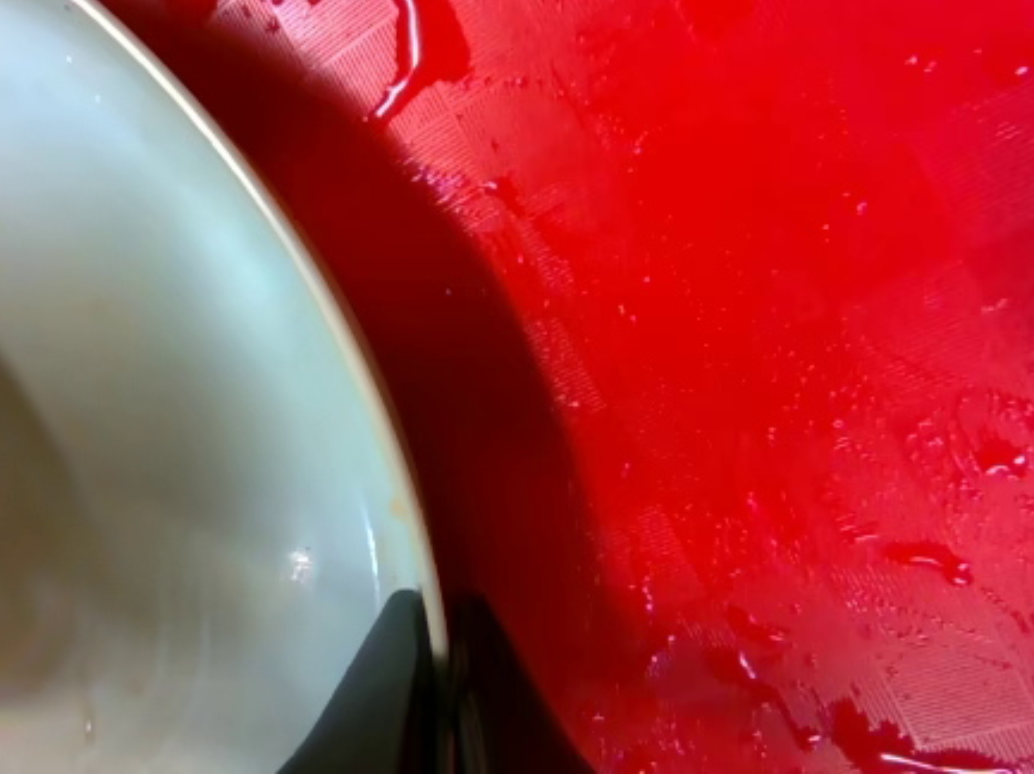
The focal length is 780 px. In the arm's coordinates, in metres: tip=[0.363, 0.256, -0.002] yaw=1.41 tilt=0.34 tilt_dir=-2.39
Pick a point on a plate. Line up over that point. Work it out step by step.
Plate: at (82, 538)
Spot straight below the gripper: (449, 602)
Offset right in the image ≈ -0.057 m
Offset up in the image ≈ 0.000 m
Image right, in the arm's axes = (cos(yaw), sin(yaw)) = (cos(1.41), sin(1.41)) = (0.160, 0.987)
Image up, in the arm's axes = (-sin(yaw), cos(yaw)) = (-0.987, 0.160)
Move = offset right * image right + offset up * image up = -0.057 * (0.160, 0.987) + 0.000 * (-0.987, 0.160) = (-0.009, -0.056) m
Goal = tip + move = (0.363, 0.256) + (-0.009, -0.056) = (0.354, 0.200) m
Length of the move = sqrt((-0.009)^2 + (-0.056)^2) = 0.057 m
Lined up before moving (within 0.02 m)? 0.057 >= 0.02, so no
